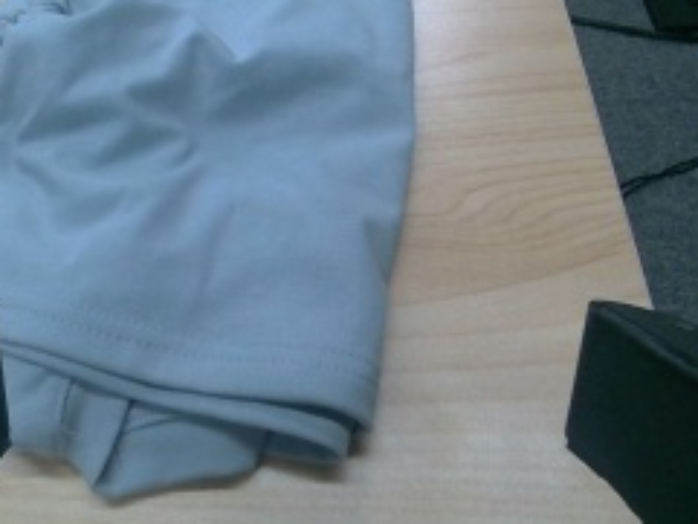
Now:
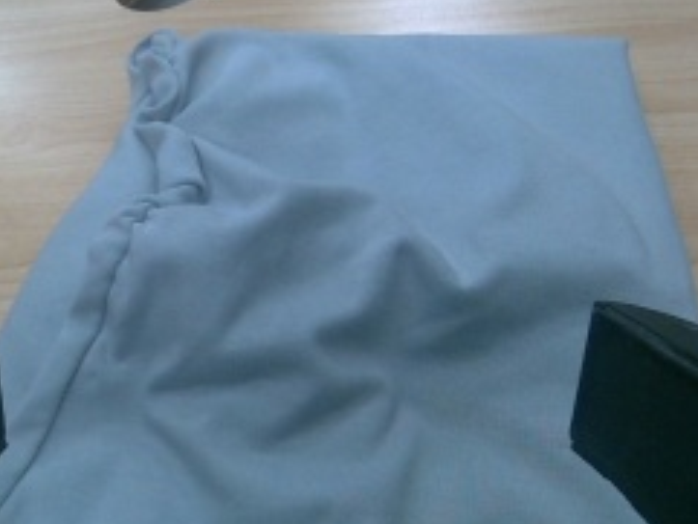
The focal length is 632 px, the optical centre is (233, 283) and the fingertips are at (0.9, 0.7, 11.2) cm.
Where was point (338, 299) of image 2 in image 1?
[148, 70]
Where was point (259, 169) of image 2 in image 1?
out of view
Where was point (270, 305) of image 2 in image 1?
[99, 73]
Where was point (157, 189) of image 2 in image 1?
[29, 8]
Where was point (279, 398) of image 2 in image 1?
[103, 134]
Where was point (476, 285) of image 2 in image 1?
[245, 61]
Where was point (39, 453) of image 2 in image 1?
out of view
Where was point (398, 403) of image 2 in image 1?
[191, 150]
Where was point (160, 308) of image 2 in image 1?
[23, 80]
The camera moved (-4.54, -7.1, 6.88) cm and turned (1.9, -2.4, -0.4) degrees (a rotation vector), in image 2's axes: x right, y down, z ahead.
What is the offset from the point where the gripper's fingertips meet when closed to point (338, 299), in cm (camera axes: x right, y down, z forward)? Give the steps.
Same point in image 1: (148, 70)
Lens distortion: small
With the camera's turn undone = (148, 70) rotated by (-1.9, 2.4, 0.4) degrees = (177, 94)
Shift in y = 94 − 299 = -205 px
Pixels from centre = 94 − 283 = -189 px
Depth = (focal length × move down − pixels from centre × move ahead) / shift = (632 × (-7.1) − (-189) × 6.88) / (-205) = (-4487.2 − (-1300.32)) / (-205) = -3186.88 / (-205) = 15.5 cm
Right of the camera = (x − centre x) × depth / focal length = (338 − 233) × 15.5 / 632 = 2.6 cm
Down from the camera = (y − centre y) × depth / focal length = (299 − 283) × 15.5 / 632 = 0.4 cm
From the fingertips = (right, down, depth) − fingertips = (2.6, 0.4, 15.5) − (0.9, 0.7, 11.2) = (1.7, -0.3, 4.3) cm
Would the fingertips close on that exact spot? no
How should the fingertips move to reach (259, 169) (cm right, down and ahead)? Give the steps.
Same point in image 1: out of view, so can't triangulate
Depth ≈ 17.1 cm
Right of the camera = (x − centre x) × depth / focal length = (259 − 233) × 17.1 / 632 = 0.7 cm
Down from the camera = (y − centre y) × depth / focal length = (169 − 283) × 17.1 / 632 = -3.1 cm
From the fingertips = (right, down, depth) − fingertips = (0.7, -3.1, 17.1) − (0.9, 0.7, 11.2) = (-0.2, -3.8, 5.9) cm
Would the fingertips close on that exact spot? no
